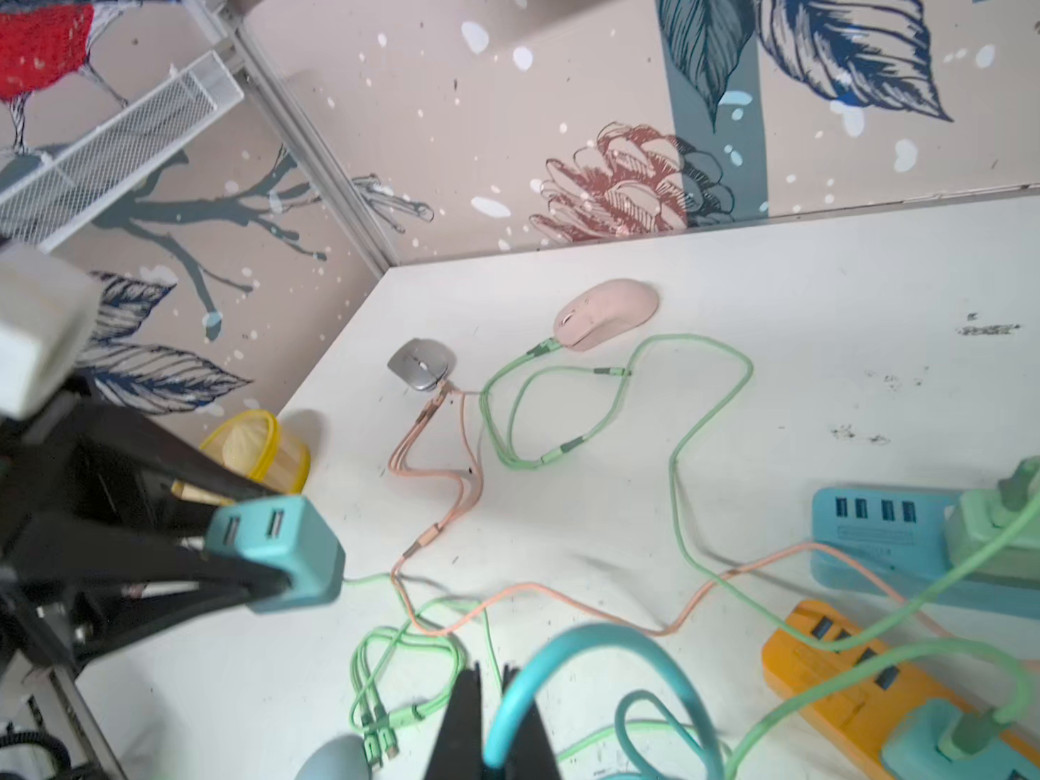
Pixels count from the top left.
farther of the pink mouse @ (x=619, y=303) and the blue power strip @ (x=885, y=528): the pink mouse
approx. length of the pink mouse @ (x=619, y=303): 4 inches
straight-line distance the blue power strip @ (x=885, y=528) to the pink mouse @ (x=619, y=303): 11 inches
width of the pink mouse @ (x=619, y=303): 2 inches
